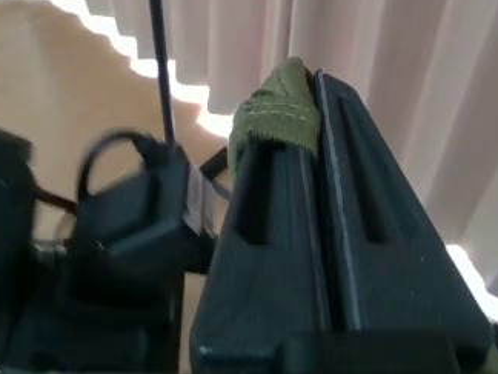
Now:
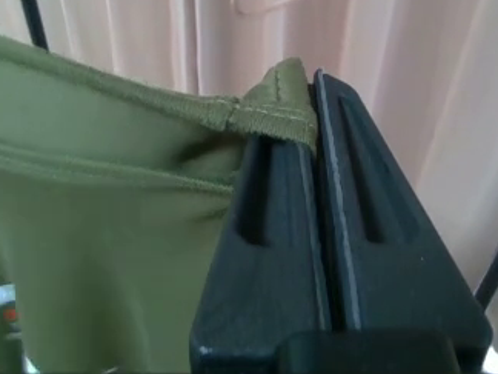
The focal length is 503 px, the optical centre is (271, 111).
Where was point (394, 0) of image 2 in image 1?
out of view
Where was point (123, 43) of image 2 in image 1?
out of view
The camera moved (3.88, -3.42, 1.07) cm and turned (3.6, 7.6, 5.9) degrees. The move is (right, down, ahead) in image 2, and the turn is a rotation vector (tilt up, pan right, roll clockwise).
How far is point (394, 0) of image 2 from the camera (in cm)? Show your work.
Same point in image 1: out of view, so can't triangulate
Depth by eye ≈ 71.1 cm
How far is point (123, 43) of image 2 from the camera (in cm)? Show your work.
Same point in image 1: out of view, so can't triangulate
Depth by eye ≈ 98.1 cm
